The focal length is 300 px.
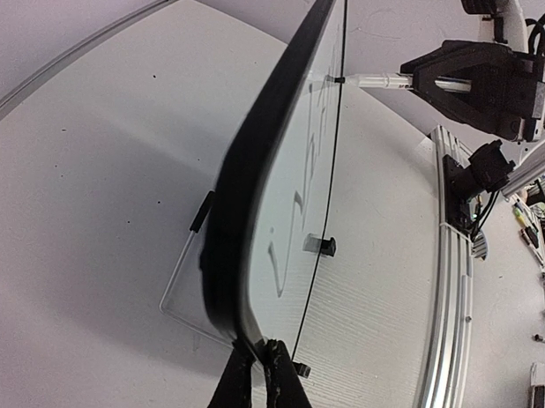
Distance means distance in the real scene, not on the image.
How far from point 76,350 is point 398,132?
66.9cm

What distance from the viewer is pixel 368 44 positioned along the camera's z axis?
0.573m

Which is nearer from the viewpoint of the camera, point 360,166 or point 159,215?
point 159,215

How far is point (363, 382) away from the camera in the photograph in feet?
1.037

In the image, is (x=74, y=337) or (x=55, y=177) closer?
(x=74, y=337)

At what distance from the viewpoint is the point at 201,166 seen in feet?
1.231

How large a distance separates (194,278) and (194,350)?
0.249ft

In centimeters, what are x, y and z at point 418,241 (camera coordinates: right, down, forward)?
(24.7, 6.5, 46.6)

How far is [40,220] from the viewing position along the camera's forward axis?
0.857 ft

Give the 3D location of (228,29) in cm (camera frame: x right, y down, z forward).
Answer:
(-9.1, -37.1, 56.1)

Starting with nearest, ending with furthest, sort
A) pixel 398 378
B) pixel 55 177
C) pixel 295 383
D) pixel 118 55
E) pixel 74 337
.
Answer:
pixel 295 383, pixel 74 337, pixel 55 177, pixel 398 378, pixel 118 55

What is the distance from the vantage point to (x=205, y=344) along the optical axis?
27.7 centimetres

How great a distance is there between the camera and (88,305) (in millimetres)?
247

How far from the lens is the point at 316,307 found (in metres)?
0.343

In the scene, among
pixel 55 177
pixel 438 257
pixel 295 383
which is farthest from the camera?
pixel 438 257

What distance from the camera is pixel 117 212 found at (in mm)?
304

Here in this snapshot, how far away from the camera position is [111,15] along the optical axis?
44.6 cm

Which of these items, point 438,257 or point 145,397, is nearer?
point 145,397

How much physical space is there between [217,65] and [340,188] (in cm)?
30.0

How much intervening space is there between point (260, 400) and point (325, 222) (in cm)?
24.2

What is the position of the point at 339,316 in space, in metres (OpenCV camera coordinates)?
(0.083, 0.139, 0.348)

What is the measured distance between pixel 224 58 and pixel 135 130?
0.788ft

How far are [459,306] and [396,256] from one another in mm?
158
